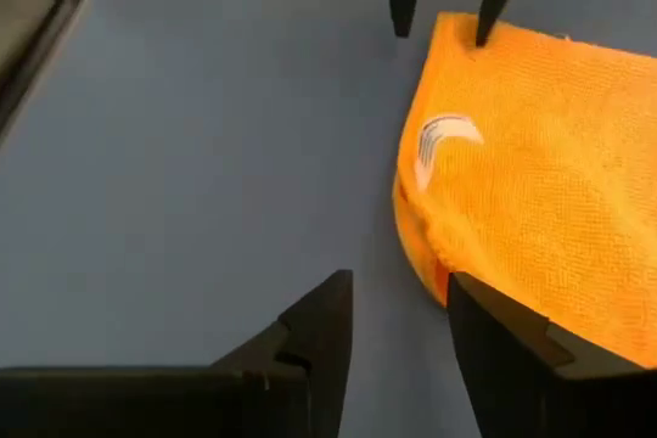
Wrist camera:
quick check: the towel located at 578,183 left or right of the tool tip Looks like right.
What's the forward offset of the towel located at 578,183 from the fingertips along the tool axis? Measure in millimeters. It's 58 mm.
